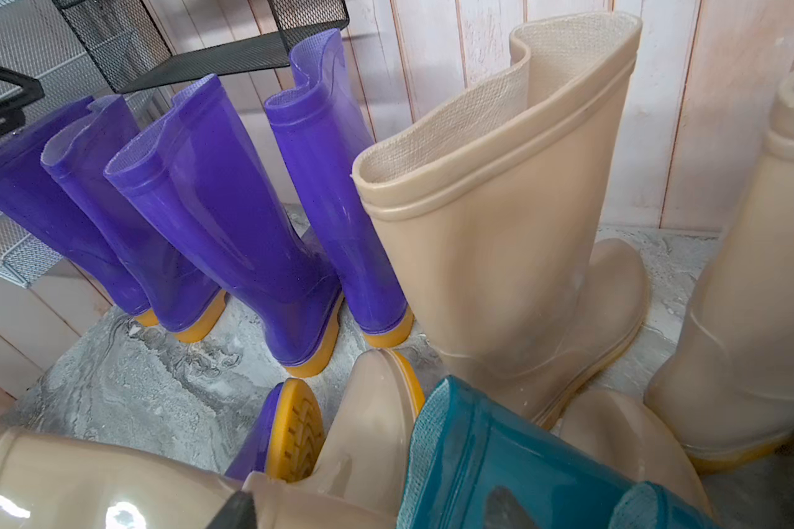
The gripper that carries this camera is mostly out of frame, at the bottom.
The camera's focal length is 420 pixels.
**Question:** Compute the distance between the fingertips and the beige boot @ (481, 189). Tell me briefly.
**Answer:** My estimate: 5 inches.

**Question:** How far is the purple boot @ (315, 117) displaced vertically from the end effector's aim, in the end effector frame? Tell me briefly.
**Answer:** Just 2 inches up.

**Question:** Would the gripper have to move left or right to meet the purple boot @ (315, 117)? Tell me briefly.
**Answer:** I'd say left.

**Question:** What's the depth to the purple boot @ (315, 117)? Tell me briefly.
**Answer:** Approximately 11 inches.

